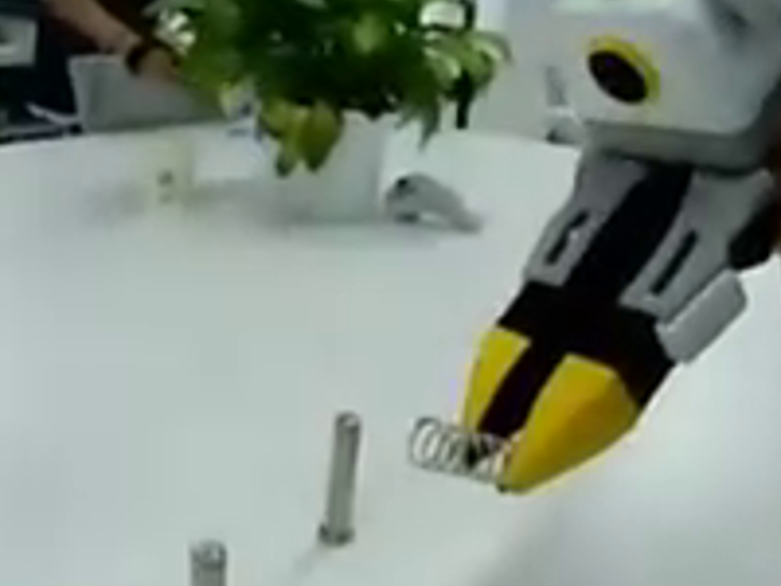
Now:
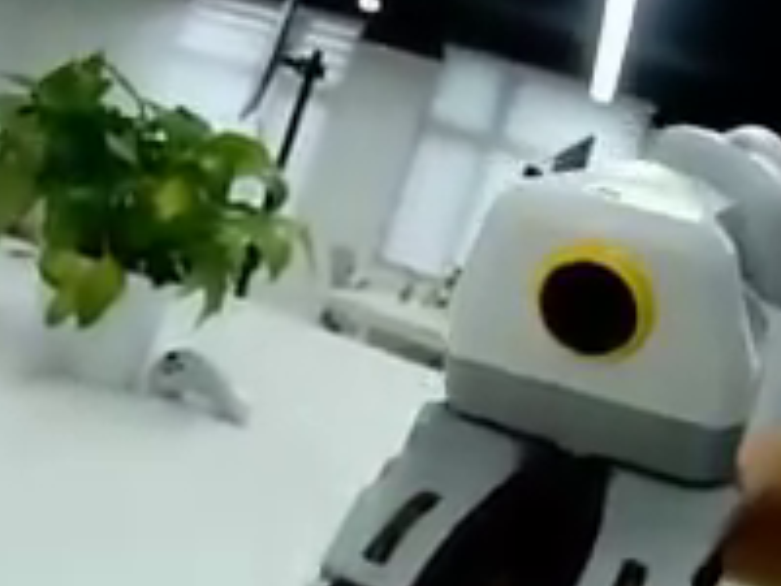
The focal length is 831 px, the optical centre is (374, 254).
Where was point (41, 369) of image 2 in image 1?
[280, 219]
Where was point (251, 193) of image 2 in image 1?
[445, 15]
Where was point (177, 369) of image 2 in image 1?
[409, 192]
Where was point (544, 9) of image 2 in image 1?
out of view
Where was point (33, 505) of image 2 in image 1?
[294, 324]
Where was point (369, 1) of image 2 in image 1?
out of view
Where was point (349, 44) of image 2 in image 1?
out of view
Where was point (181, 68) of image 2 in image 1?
out of view
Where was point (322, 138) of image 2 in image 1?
out of view
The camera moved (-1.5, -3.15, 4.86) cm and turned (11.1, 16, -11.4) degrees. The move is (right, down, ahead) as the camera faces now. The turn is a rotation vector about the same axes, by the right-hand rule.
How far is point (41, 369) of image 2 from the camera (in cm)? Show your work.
Match in image 1: (280, 219)
Lens distortion: too large to triangulate
Estimated depth ≈ 82.4 cm
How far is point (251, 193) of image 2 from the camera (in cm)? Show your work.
Match in image 1: (445, 15)
Lens distortion: too large to triangulate
Estimated depth ≈ 90.8 cm
